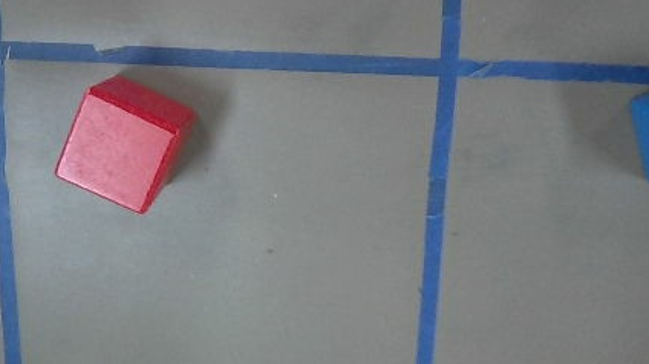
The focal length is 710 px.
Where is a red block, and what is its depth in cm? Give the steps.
Pixel: (127, 133)
Edge pixels: (100, 194), (147, 89)
Size in the image = sqrt((147 - 100)^2 + (194 - 89)^2) = 115 px
True size ≈ 6.1 cm
Depth = focal length * true size / size in the image = 710 * 6.1 / 115 = 37.7 cm
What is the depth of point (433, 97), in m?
0.387
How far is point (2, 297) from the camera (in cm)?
41.9
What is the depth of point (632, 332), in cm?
41.8
